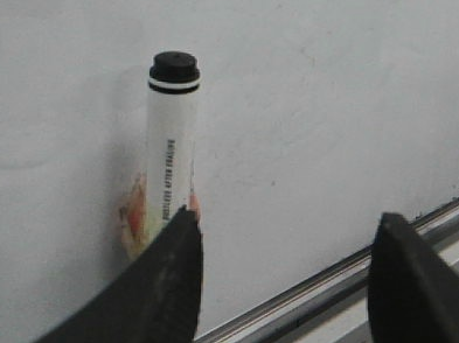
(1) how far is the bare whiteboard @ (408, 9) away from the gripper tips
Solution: I'd put it at 17.4 cm.
